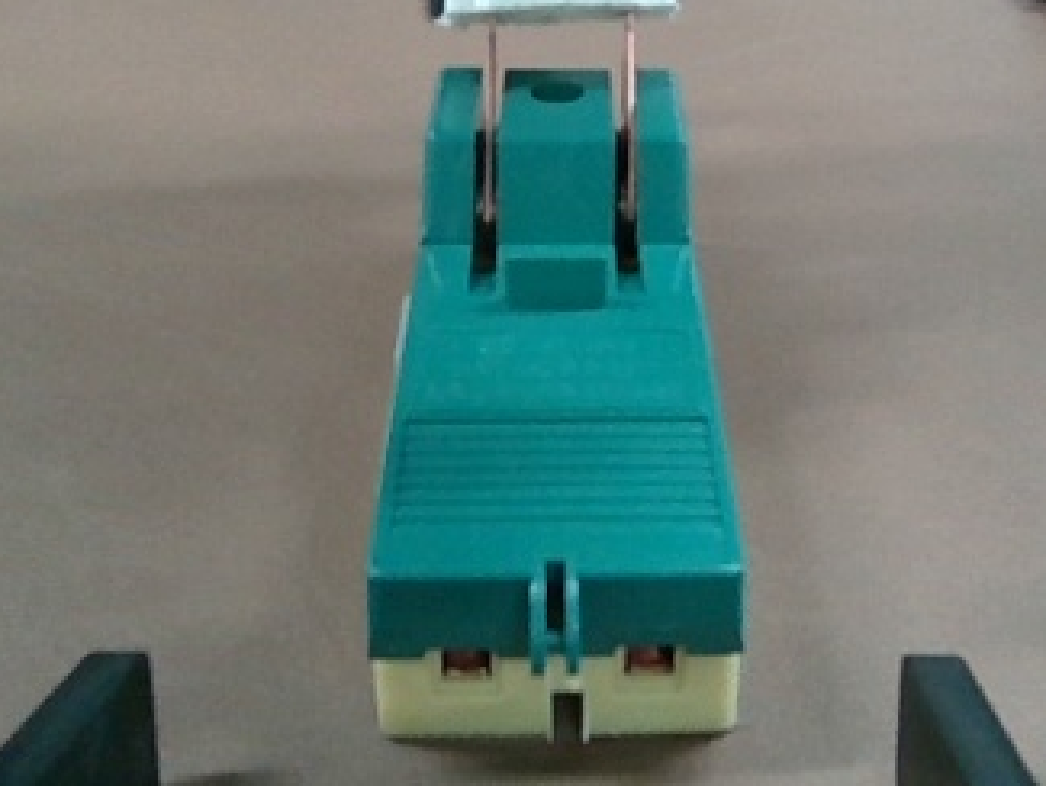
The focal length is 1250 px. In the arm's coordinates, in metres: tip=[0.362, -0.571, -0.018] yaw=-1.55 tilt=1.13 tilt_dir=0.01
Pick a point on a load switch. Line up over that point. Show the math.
Load switch: pixel (551, 439)
Going straight down, the gripper lands at: (530, 730)
Gap right in the image ≈ 0.004 m
Gap up in the image ≈ 0.015 m
Image right, in the arm's axes = (cos(yaw), sin(yaw)) = (cos(-1.55), sin(-1.55)) = (0.021, -1.000)
Image up, in the arm's axes = (-sin(yaw), cos(yaw)) = (1.000, 0.021)
Move = gap right * image right + gap up * image up = 0.004 * (0.021, -1.000) + 0.015 * (1.000, 0.021) = (0.015, -0.004) m
New position = tip + move = (0.362, -0.571) + (0.015, -0.004) = (0.377, -0.575) m
Distance to move = sqrt(0.015^2 + (-0.004)^2) = 0.016 m
Lined up already (within 0.02 m)? 0.016 < 0.02, so yes
